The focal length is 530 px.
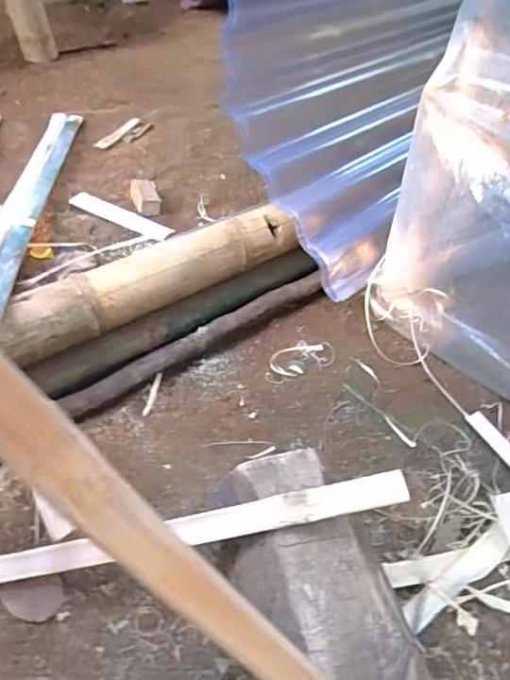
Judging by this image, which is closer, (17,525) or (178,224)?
(17,525)

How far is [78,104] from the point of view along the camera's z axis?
1.083 metres

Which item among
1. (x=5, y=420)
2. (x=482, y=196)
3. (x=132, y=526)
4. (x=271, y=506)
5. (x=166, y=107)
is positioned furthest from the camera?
(x=166, y=107)

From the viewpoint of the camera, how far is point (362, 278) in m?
0.786

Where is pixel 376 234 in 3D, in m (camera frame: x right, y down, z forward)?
(0.180, -0.156, 0.782)

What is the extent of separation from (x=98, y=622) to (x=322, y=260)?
1.709 ft

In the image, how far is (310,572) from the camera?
0.436 m

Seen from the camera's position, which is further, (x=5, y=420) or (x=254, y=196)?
(x=254, y=196)

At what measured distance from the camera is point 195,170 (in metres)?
0.926

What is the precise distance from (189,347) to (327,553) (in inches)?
14.35

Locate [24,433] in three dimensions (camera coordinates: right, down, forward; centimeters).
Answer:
(-6.9, 2.8, 15.7)

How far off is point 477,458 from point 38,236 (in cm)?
67.1

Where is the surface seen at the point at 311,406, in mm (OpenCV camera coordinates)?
(75, 89, 707)

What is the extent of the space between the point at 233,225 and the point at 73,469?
62.0 centimetres

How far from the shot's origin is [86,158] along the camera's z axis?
38.22 inches

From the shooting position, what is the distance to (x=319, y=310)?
84.6 centimetres

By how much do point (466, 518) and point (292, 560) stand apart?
0.253 meters

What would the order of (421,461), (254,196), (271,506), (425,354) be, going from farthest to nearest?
1. (254,196)
2. (425,354)
3. (421,461)
4. (271,506)

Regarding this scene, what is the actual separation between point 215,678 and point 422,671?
19.1 centimetres

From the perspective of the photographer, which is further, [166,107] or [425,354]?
[166,107]

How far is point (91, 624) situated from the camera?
1.688ft

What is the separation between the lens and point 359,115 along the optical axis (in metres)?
0.866

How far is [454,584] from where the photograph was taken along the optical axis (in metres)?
0.534
